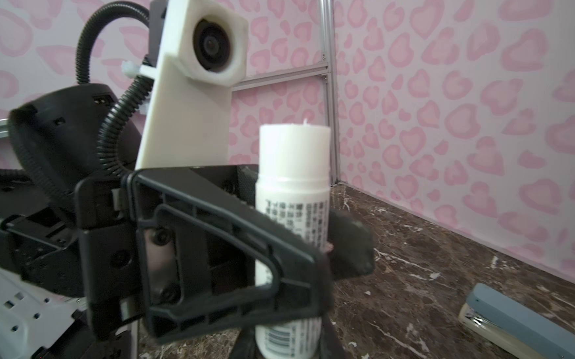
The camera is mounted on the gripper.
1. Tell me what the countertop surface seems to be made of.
It seems to be made of dark brown marble or a marble-patterned material.
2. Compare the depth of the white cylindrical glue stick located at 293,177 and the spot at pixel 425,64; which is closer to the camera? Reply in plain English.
Of the white cylindrical glue stick located at 293,177 and the spot at pixel 425,64, the lower depth value goes to the white cylindrical glue stick located at 293,177.
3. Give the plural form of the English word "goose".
Geese
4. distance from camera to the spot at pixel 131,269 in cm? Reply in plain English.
The distance from the camera to the spot at pixel 131,269 is 9.2 cm.
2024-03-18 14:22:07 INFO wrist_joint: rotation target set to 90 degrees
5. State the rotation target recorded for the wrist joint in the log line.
The rotation target was set to 90 degrees.
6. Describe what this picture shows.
A black robotic gripper holds a white cylindrical tube with printed labels above a brown marbled surface, with pink heart-patterned walls behind it.
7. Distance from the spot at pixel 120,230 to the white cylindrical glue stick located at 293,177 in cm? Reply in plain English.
As the crow flies, the white cylindrical glue stick located at 293,177 to the spot at pixel 120,230 is 7.8 cm.
